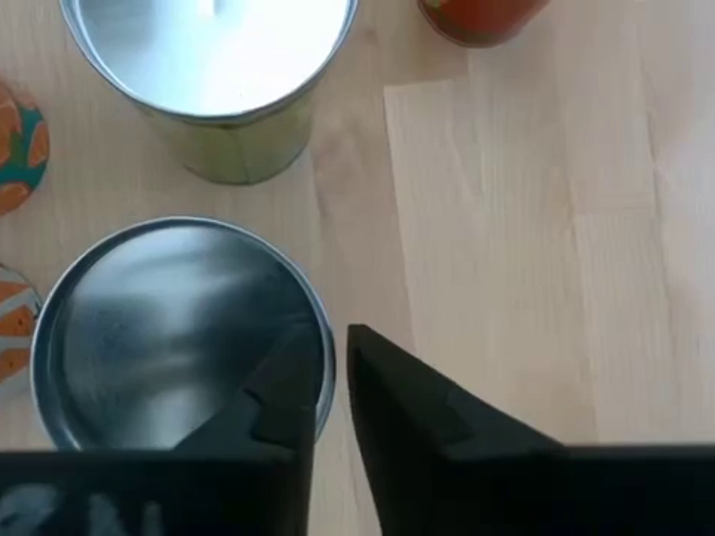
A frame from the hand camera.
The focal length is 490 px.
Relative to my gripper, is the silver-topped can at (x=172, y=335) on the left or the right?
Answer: Left
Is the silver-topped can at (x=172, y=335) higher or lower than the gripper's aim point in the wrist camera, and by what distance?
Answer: Up 0.002m
